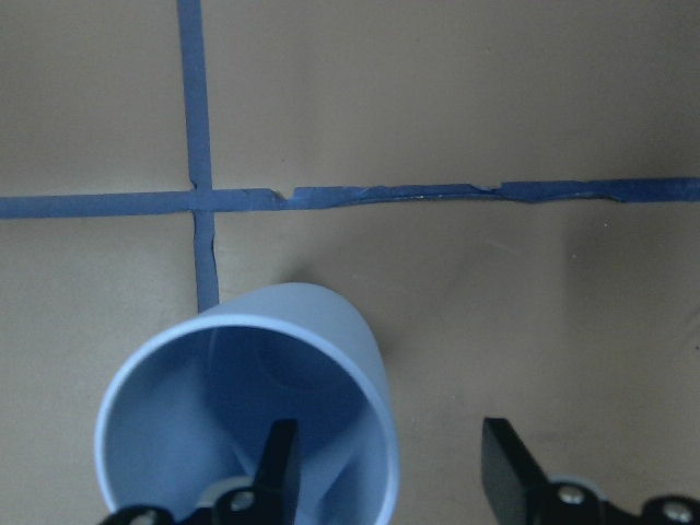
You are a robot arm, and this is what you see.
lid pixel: Not in this picture
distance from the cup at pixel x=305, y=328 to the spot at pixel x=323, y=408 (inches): 4
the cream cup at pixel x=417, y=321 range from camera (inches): Not in frame
